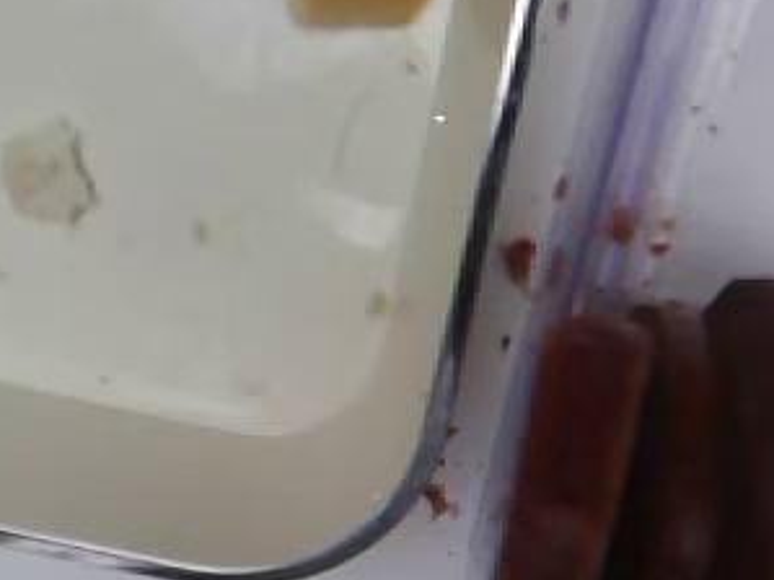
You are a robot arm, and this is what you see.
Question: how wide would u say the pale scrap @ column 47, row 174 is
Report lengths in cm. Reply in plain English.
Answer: Probably around 1.1 centimeters.

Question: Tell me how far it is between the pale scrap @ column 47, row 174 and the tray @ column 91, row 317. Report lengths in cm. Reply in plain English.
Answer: About 2.1 centimeters.

